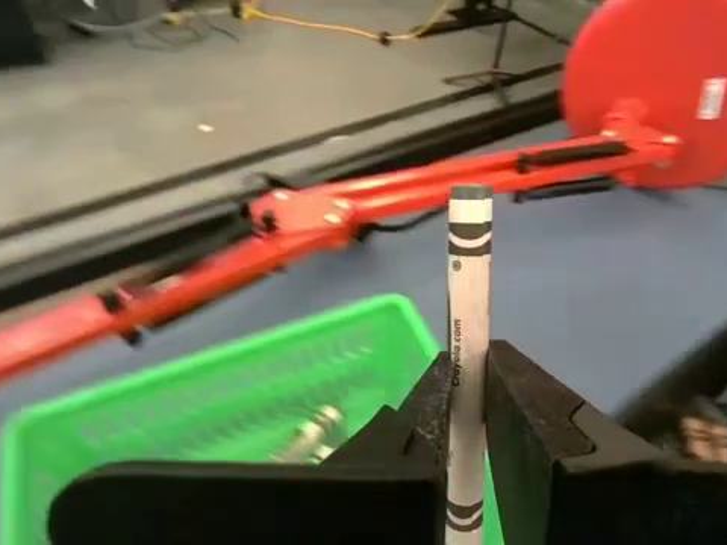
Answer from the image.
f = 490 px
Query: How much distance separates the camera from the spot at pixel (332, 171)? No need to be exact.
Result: It's 0.35 m away.
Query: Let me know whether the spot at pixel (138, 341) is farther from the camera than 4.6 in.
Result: Yep.
